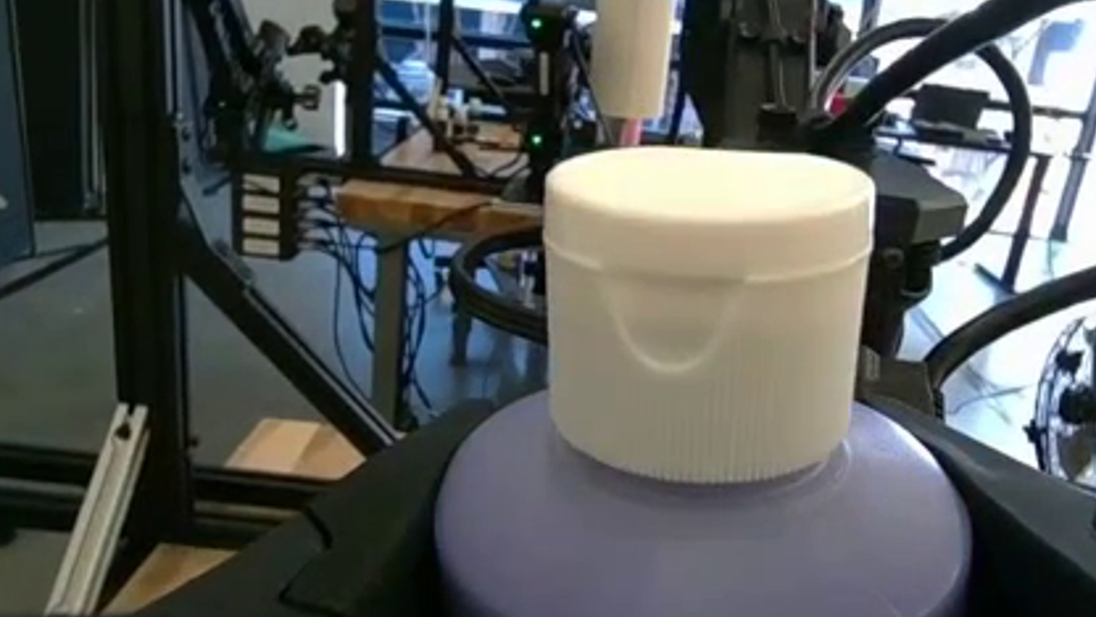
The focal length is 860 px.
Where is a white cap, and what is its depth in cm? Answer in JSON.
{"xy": [707, 241], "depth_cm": 6.1}
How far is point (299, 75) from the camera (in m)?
2.201
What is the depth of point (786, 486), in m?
0.070
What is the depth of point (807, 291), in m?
0.063
